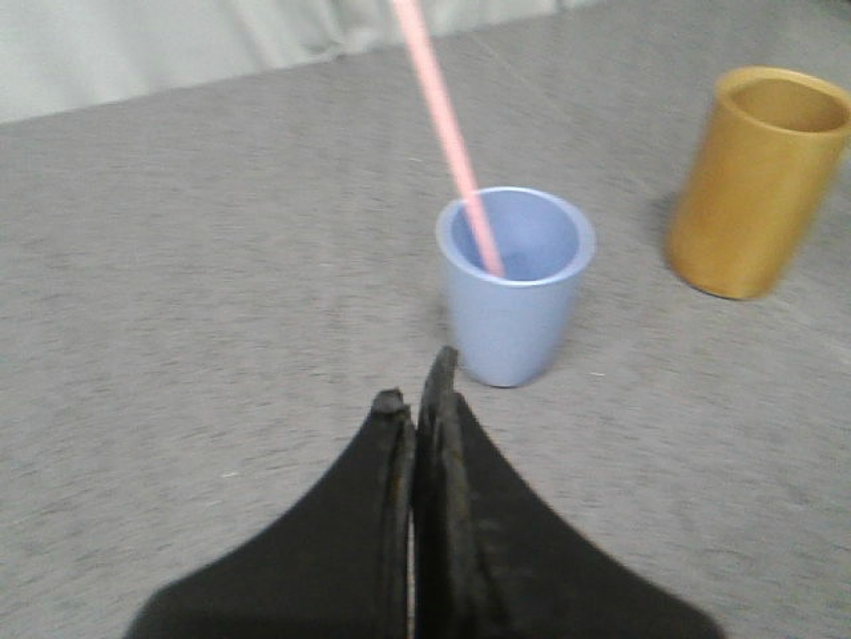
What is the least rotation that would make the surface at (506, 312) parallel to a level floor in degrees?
83
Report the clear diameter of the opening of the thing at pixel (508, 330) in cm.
7
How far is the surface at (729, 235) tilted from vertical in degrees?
0
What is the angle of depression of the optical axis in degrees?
49
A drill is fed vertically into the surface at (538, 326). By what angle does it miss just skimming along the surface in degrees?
8
